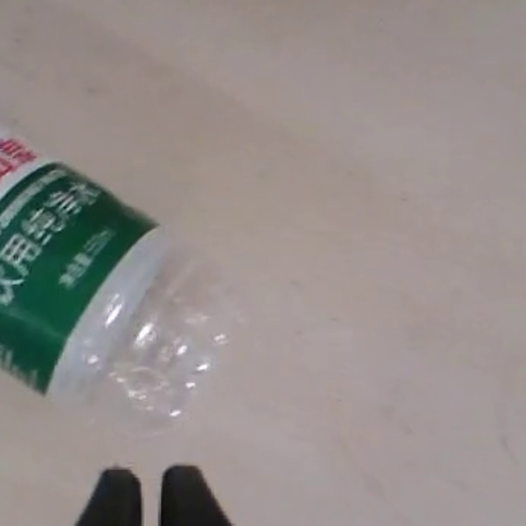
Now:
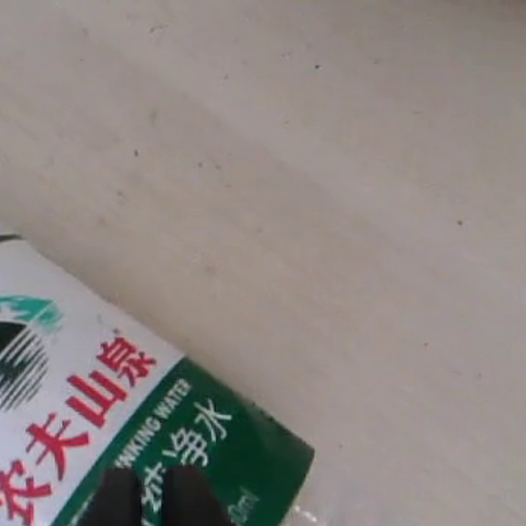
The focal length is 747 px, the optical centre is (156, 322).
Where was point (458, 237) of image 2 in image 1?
[281, 48]
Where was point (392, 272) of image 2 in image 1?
[235, 78]
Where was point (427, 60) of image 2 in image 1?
out of view
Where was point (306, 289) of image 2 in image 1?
[172, 96]
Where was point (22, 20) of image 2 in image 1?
out of view
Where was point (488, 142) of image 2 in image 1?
out of view
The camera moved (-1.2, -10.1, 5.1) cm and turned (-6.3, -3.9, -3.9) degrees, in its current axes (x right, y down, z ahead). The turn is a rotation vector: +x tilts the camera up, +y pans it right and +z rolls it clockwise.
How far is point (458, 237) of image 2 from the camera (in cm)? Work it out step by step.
Match in image 1: (281, 48)
Lens distortion: small
Without the rotation = (281, 48) rotated by (6.3, 3.9, 3.9) degrees = (364, -43)
Parallax in y = -43 − 237 = -280 px
Pixels from centre = -43 − 322 = -365 px
Depth = (focal length × move down − pixels from centre × move ahead) ÷ parallax = (747 × (-10.1) − (-365) × 5.1) ÷ (-280) = (-7544.7 − (-1861.5)) ÷ (-280) = -5683.2 ÷ (-280) = 20.3 cm
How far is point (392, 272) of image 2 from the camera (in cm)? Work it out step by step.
Match in image 1: (235, 78)
Lens distortion: small
Without the rotation = (235, 78) rotated by (6.3, 3.9, 3.9) degrees = (312, -12)
Parallax in y = -12 − 272 = -284 px
Pixels from centre = -12 − 322 = -334 px
Depth = (focal length × move down − pixels from centre × move ahead) ÷ parallax = (747 × (-10.1) − (-334) × 5.1) ÷ (-284) = (-7544.7 − (-1703.4)) ÷ (-284) = -5841.3 ÷ (-284) = 20.6 cm
